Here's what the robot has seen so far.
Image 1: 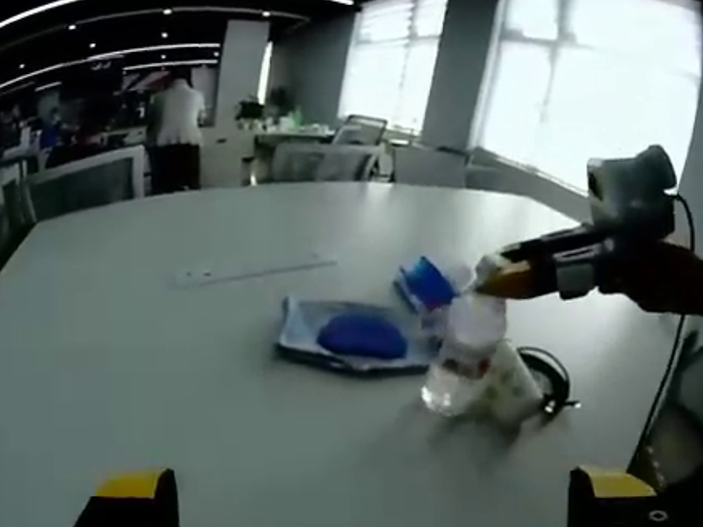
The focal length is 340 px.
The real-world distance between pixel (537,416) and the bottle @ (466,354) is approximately 14.7 cm.
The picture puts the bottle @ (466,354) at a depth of 30.6 cm.
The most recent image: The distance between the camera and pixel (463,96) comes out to 263.6 cm.
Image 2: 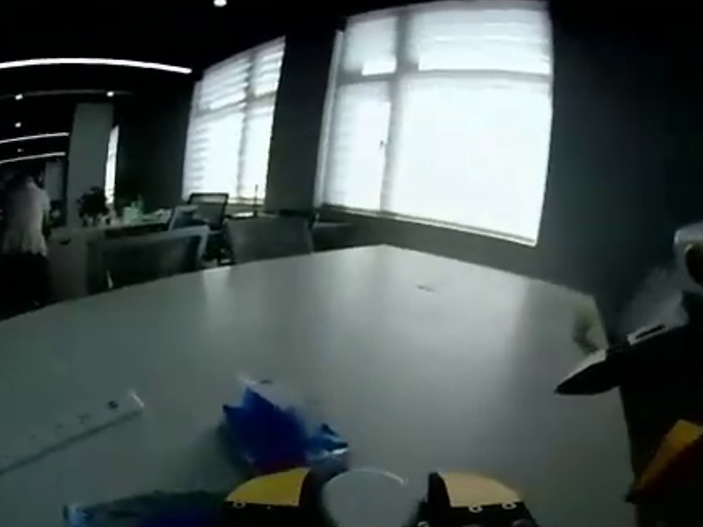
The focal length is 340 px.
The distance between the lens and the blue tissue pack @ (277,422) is 34.8 cm.
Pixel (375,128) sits 243.0 cm from the camera.
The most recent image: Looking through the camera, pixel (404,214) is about 238.2 cm away.
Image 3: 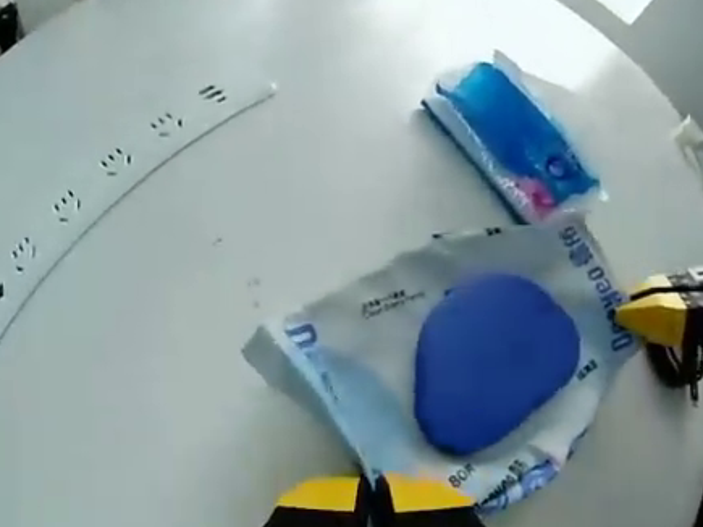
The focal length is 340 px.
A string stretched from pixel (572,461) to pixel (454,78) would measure 31.4 cm.
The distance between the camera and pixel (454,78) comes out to 26.8 cm.
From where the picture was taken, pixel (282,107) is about 22.7 cm away.
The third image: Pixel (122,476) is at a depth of 12.3 cm.
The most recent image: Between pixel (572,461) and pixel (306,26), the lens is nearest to pixel (572,461).
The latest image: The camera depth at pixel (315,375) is 11.9 cm.
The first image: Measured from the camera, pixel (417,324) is 48.8 cm away.
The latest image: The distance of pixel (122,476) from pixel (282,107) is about 25.1 cm.
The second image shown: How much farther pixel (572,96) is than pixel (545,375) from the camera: 90.2 cm.
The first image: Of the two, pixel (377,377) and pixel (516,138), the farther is pixel (516,138).
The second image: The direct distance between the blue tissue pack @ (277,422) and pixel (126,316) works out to 61.3 cm.
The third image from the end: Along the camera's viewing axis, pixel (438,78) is 283.6 cm out.
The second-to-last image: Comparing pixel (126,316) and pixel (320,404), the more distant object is pixel (126,316).
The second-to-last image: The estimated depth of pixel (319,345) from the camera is 66.2 cm.
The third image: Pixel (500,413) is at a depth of 13.7 cm.
